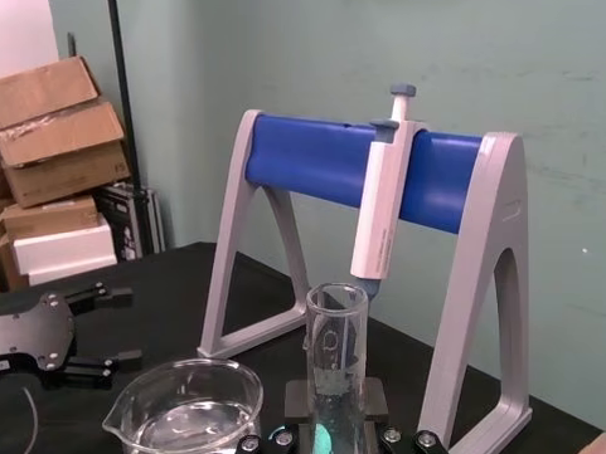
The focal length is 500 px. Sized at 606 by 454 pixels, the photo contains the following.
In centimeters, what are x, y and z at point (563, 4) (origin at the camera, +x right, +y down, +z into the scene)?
(33.7, -28.9, 63.1)

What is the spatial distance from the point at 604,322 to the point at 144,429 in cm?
62.9

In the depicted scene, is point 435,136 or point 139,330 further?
point 139,330

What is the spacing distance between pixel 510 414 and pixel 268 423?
0.722ft

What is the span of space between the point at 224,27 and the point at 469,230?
3.561 feet

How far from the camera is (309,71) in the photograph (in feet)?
3.39

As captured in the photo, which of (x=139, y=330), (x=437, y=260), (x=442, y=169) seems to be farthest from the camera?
(x=437, y=260)

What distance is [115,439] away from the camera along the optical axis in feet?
1.46

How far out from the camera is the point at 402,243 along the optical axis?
0.93 m

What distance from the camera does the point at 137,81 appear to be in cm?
173.7

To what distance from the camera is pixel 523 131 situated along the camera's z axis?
710 mm

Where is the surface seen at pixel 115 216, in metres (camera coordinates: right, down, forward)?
(-0.697, -0.038, 1.840)

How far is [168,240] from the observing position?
1.86 metres

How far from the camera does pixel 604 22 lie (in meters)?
0.60

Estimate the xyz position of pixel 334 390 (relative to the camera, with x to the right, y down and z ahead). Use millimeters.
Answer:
(9, 49, 149)

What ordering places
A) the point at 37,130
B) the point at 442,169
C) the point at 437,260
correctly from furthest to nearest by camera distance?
1. the point at 37,130
2. the point at 437,260
3. the point at 442,169

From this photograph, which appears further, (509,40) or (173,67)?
(173,67)

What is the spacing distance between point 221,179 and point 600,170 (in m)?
1.01

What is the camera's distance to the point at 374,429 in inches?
6.01

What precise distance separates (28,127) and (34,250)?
0.42 metres

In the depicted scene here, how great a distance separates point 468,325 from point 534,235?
46.6cm

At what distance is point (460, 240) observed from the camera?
0.34 meters
